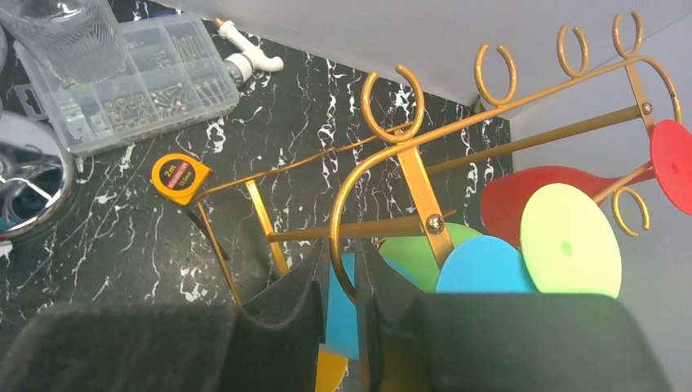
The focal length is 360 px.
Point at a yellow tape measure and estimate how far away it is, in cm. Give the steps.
Position in the image: (179, 171)
Opposite edges: (156, 163), (197, 189)
Apparent size = √((197 - 156)² + (189 - 163)²) = 49 px
True size ≈ 5.7 cm
Distance = focal length · true size / apparent size = 360 · 5.7 / 49 = 41.9 cm
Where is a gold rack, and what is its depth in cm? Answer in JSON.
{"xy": [426, 224], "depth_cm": 17.1}
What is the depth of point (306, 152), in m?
0.523
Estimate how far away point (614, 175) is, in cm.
51.4
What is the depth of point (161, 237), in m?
0.422
